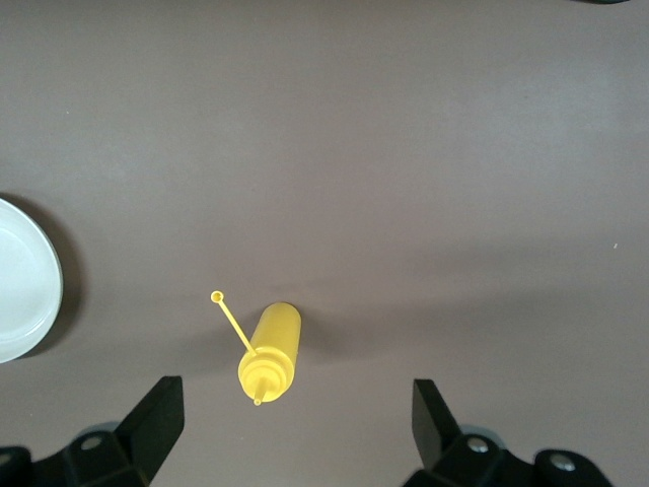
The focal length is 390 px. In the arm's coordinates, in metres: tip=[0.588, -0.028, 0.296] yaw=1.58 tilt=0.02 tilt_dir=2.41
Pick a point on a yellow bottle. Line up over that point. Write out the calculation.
Yellow bottle: at (273, 352)
Going straight down, the gripper lands at: (311, 270)
Gap right in the picture ≈ -0.031 m
Gap up in the picture ≈ -0.048 m
Picture right, in the arm's axes = (cos(yaw), sin(yaw)) = (cos(1.58), sin(1.58)) = (-0.009, 1.000)
Picture up, in the arm's axes = (-sin(yaw), cos(yaw)) = (-1.000, -0.009)
Move = gap right × picture right + gap up × picture up = -0.031 × (-0.009, 1.000) + (-0.048) × (-1.000, -0.009) = (0.048, -0.031) m
Target = tip + move = (0.588, -0.028) + (0.048, -0.031) = (0.636, -0.059) m
Distance to move = √(0.048² + (-0.031)²) = 0.057 m
Lined up already (within 0.02 m)? 0.057 ≥ 0.02, so no
